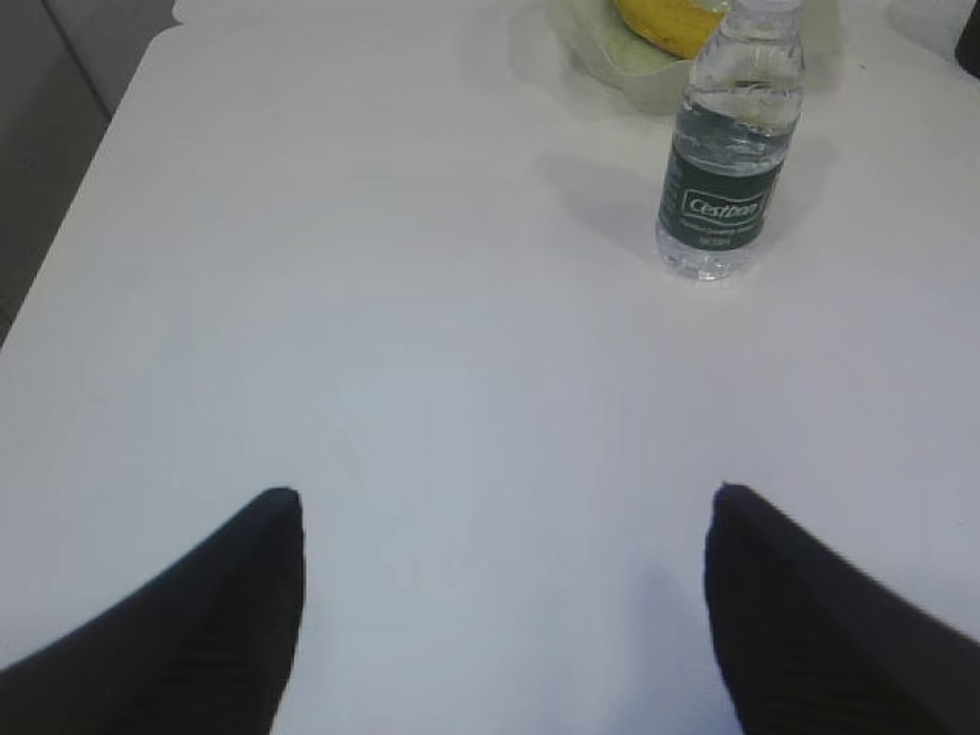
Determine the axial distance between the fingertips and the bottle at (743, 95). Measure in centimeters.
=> 27.2 cm.
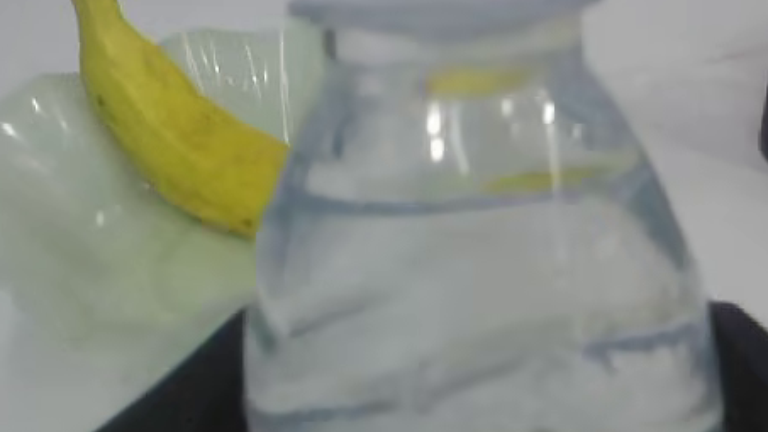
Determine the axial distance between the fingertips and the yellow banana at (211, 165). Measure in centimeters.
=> 18.7 cm.
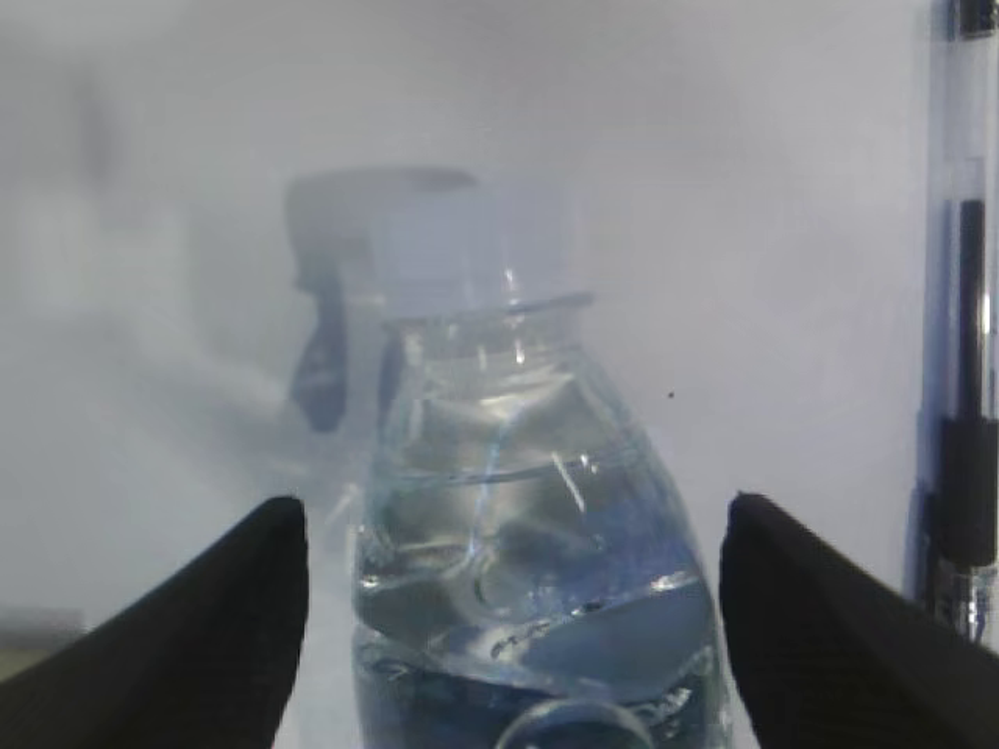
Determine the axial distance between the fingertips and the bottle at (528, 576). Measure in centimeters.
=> 1.5 cm.
